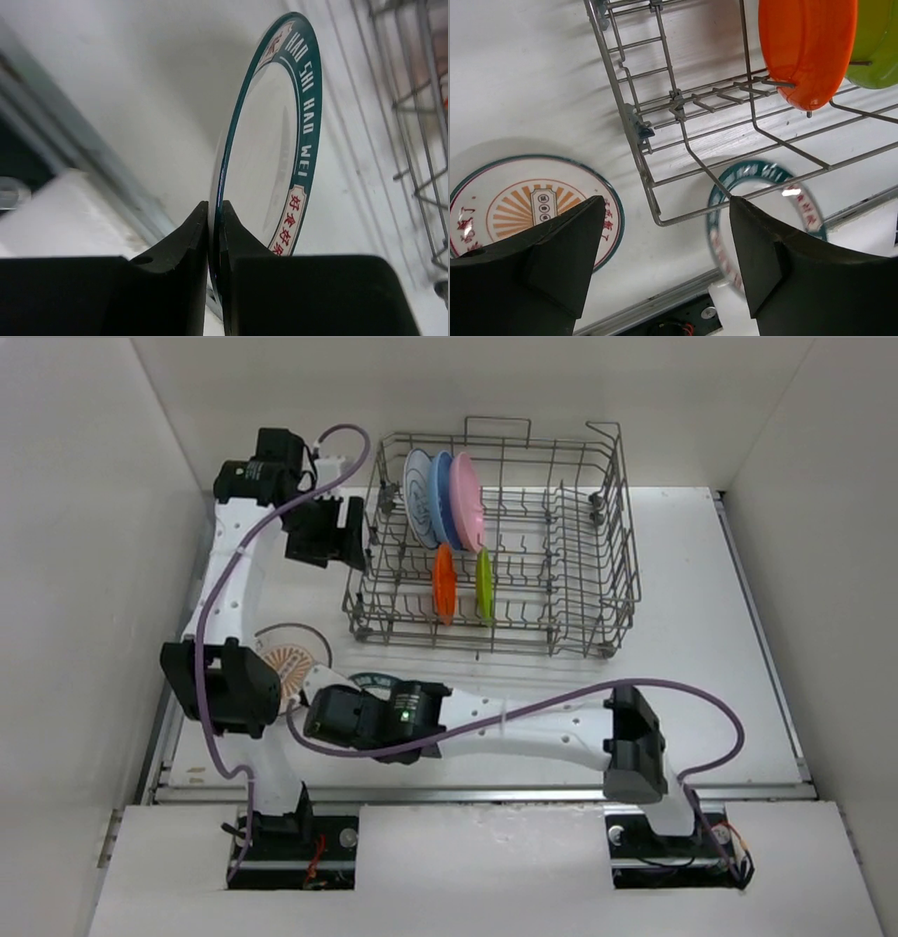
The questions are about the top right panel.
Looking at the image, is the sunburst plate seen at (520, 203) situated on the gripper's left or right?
left
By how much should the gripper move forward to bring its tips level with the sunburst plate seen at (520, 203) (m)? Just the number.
0.094
